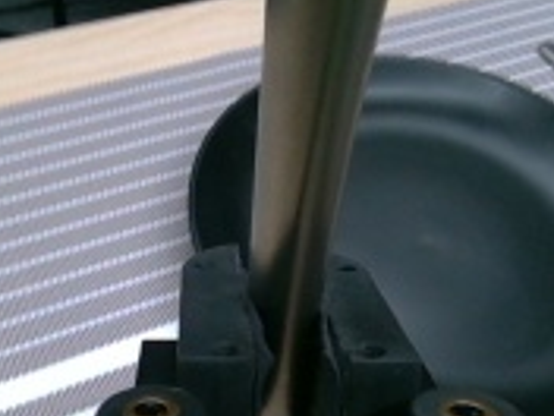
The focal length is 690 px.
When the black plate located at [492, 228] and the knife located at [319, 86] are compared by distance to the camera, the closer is the knife.
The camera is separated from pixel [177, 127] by 35 cm.
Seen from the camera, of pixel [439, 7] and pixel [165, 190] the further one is pixel [439, 7].
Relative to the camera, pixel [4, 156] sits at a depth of 32 cm.
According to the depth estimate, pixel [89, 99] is 35 cm from the camera.
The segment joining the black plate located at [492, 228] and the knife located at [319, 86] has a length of 27 cm.
